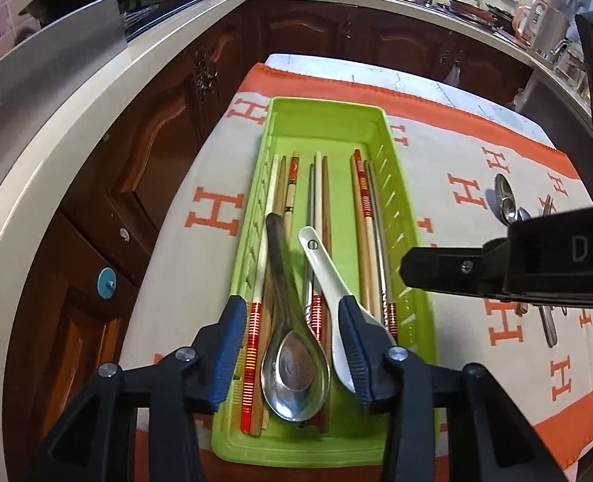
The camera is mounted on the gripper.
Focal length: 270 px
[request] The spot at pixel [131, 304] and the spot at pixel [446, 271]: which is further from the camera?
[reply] The spot at pixel [131, 304]
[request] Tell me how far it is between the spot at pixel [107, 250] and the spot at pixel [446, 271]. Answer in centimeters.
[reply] 32.0 cm
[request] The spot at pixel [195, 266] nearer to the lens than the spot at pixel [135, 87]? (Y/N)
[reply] Y
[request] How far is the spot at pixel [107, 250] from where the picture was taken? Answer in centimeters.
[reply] 25.9 cm
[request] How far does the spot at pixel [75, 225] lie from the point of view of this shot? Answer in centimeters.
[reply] 20.0 cm
